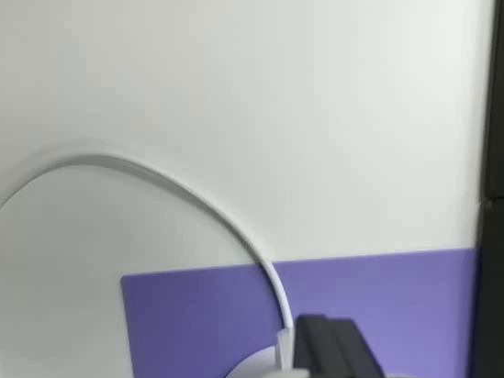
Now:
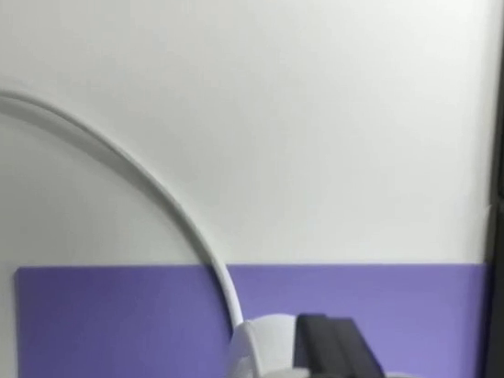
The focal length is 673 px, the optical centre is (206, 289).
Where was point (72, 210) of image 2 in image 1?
[156, 232]
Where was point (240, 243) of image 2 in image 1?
[281, 244]
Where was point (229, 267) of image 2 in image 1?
[275, 264]
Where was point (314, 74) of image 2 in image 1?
[333, 115]
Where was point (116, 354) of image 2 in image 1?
[196, 330]
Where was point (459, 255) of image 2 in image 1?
[455, 242]
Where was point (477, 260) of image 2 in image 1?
[470, 245]
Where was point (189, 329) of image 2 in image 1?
[248, 310]
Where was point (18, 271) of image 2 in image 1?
[123, 278]
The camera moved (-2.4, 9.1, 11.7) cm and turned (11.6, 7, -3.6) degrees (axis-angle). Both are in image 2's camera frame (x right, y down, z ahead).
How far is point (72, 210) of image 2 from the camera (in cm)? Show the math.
Same point in image 1: (156, 232)
Lens distortion: small
With the camera's turn undone = (156, 232) rotated by (-11.6, -7, 3.6) degrees = (71, 363)
Disparity in y = 363 − 210 = 153 px
Pixels from centre = 363 − 289 = 74 px
Depth = (focal length × move down − pixels from centre × move ahead) / disparity = (673 × 9.1 − 74 × 11.7) / 153 = (6124.3 − 865.8) / 153 = 5258.5 / 153 = 34.4 cm
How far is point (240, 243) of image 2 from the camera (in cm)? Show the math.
Same point in image 1: (281, 244)
Lens distortion: small
With the camera's turn undone = (281, 244) rotated by (-11.6, -7, 3.6) degrees = (197, 383)
Disparity in y = 383 − 243 = 140 px
Pixels from centre = 383 − 289 = 94 px
Depth = (focal length × move down − pixels from centre × move ahead) / disparity = (673 × 9.1 − 94 × 11.7) / 140 = (6124.3 − 1099.8) / 140 = 5024.5 / 140 = 35.9 cm
